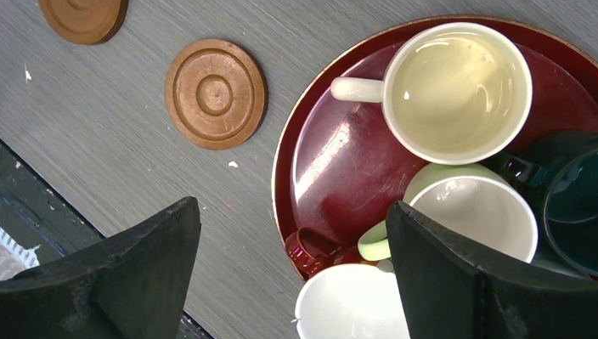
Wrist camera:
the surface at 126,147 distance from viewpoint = 418 millimeters.
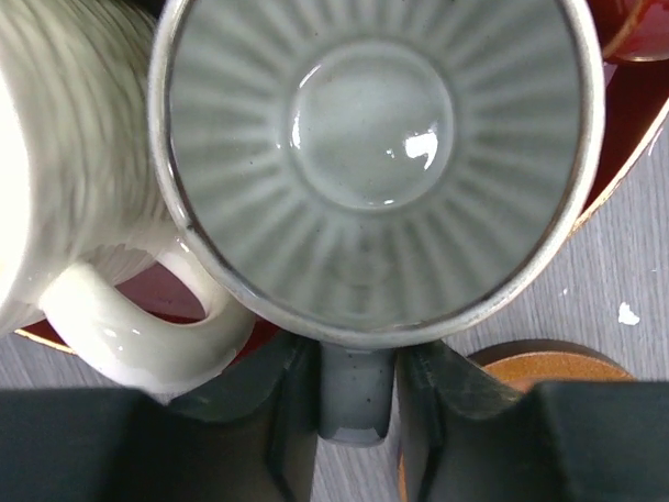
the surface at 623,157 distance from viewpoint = 137 millimeters.
